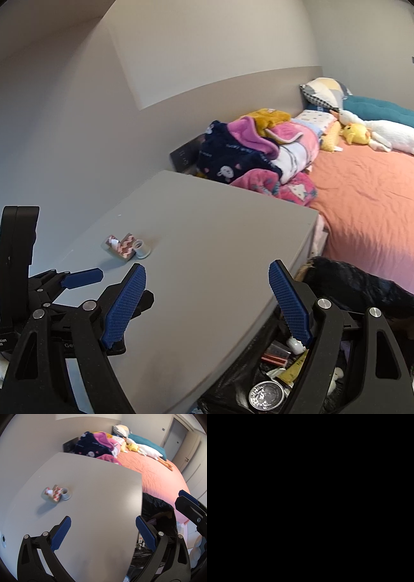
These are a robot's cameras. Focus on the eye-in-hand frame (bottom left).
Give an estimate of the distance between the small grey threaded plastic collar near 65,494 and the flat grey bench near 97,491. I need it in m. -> Best guess: 0.102 metres.
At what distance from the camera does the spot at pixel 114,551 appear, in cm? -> Estimated at 16.5 centimetres.
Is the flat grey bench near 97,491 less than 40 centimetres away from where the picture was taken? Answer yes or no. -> Yes
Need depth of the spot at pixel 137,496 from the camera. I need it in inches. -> The depth is 10.7 inches.
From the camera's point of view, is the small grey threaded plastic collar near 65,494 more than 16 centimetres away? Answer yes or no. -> Yes
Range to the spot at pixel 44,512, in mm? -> About 189 millimetres from the camera.
